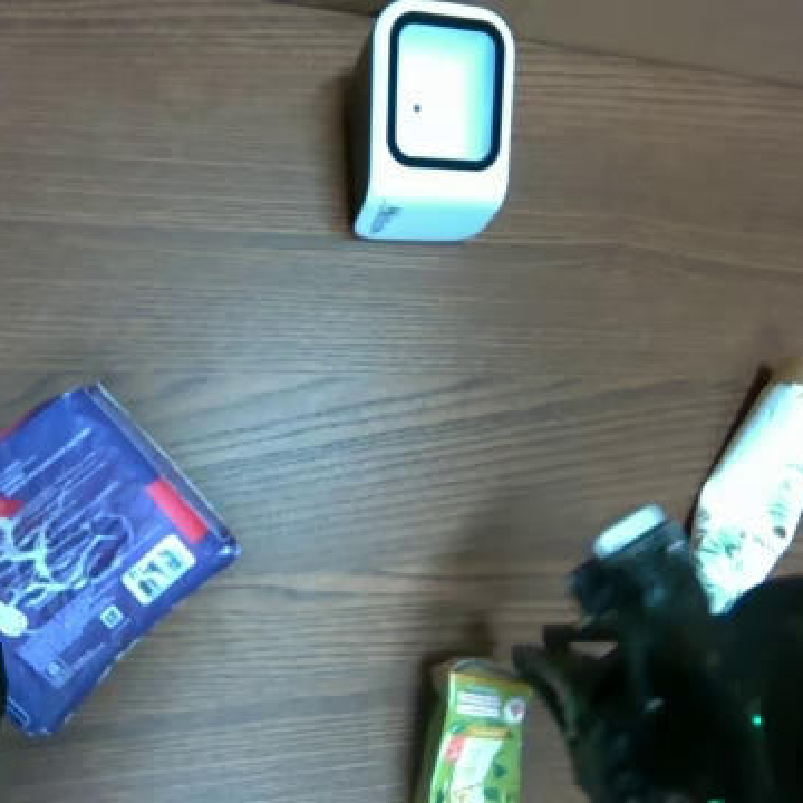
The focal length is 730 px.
Prompt: Could you work out how far sideways the hand needs to shift to line up with the green packet? Answer in a sentence.
Response: The lateral shift required before the jaws line up with the green packet is 62 millimetres right.

Prompt: How far off is the green packet from whoever took this picture? Answer in a sentence.
Response: The green packet is at a depth of 413 millimetres.

Prompt: The green packet: does the gripper go up or down in its camera picture to point straight at it? Answer in a sentence.
Response: In the wrist camera image, pointing straight at the green packet requires the gripper to move down.

